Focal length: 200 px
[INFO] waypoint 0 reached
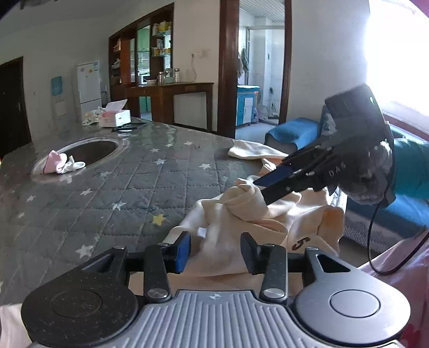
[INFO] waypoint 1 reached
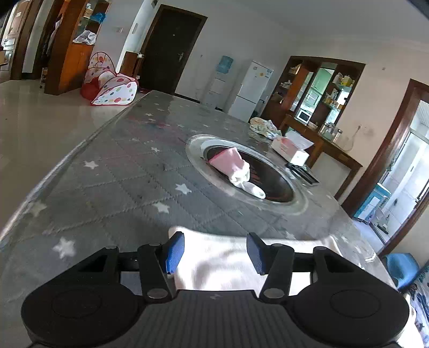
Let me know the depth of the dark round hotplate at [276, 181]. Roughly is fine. By my estimate, the dark round hotplate at [276, 181] is 47 cm from the camera.
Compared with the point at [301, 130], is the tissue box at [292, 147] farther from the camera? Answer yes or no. no
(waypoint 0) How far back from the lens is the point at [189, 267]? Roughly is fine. The range from the camera to the point at [189, 267] is 16 cm.
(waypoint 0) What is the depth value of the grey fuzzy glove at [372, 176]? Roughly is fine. The z-distance from the camera to the grey fuzzy glove at [372, 176] is 19 cm.
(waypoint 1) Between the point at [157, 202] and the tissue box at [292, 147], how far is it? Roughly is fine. A straight line from the tissue box at [292, 147] to the point at [157, 202] would be 56 cm long.
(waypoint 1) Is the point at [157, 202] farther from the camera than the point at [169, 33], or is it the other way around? From the camera's viewpoint, the farther of the point at [157, 202] and the point at [169, 33] is the point at [169, 33].
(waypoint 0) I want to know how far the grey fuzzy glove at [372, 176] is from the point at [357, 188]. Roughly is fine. The Euclidean distance from the grey fuzzy glove at [372, 176] to the point at [357, 188] measures 3 cm.
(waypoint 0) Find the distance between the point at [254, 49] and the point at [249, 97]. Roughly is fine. The point at [254, 49] and the point at [249, 97] sit about 131 cm from each other.
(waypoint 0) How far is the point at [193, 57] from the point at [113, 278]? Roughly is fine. The distance of the point at [193, 57] from the point at [113, 278] is about 268 cm.
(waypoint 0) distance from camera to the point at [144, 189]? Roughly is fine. The point at [144, 189] is at a depth of 31 cm.
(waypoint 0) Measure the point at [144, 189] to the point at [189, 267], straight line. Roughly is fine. The Euclidean distance from the point at [144, 189] to the point at [189, 267] measures 19 cm.
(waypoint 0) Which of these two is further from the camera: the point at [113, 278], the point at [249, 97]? Seen from the camera, of the point at [113, 278] and the point at [249, 97] the further one is the point at [249, 97].
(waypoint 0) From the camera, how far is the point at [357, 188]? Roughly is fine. The distance from the camera to the point at [357, 188] comes out to 20 cm.
